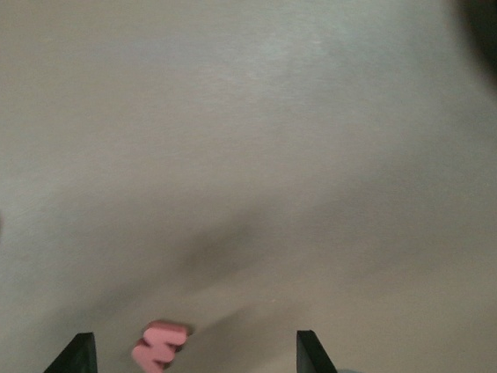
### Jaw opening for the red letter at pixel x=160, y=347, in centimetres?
In reality, the red letter at pixel x=160, y=347 is 2.4 centimetres wide.

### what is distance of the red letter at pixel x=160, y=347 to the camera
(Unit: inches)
Looking through the camera, the red letter at pixel x=160, y=347 is about 8.2 inches away.

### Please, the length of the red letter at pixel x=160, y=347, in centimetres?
Measured end to end, the red letter at pixel x=160, y=347 is approximately 3.5 centimetres.

